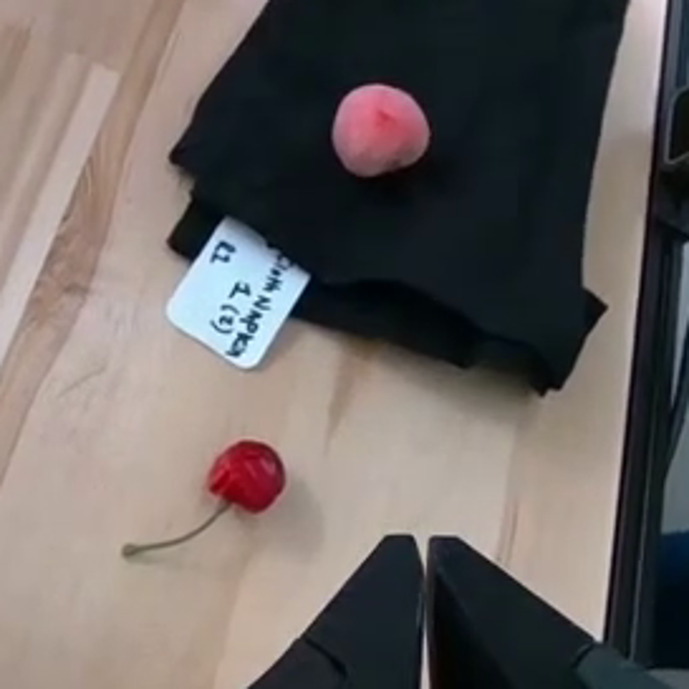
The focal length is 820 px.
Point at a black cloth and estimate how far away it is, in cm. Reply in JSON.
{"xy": [437, 248], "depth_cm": 29.3}
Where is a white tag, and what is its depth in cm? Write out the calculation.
Location: (241, 288)
Endpoints: (206, 343), (268, 248)
Size in the image = sqrt((268 - 206)^2 + (343 - 248)^2) = 113 px
True size ≈ 4.1 cm
Distance = focal length * true size / size in the image = 820 * 4.1 / 113 = 29.8 cm
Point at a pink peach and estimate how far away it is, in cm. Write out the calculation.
Location: (382, 124)
Endpoints: (333, 143), (421, 114)
Size in the image = sqrt((421 - 333)^2 + (143 - 114)^2) = 93 px
True size ≈ 3.3 cm
Distance = focal length * true size / size in the image = 820 * 3.3 / 93 = 29.1 cm
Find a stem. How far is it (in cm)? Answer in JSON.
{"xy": [135, 551], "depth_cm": 25.0}
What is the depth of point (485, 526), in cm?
30.1
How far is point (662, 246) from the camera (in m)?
0.374
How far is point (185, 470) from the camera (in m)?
0.262
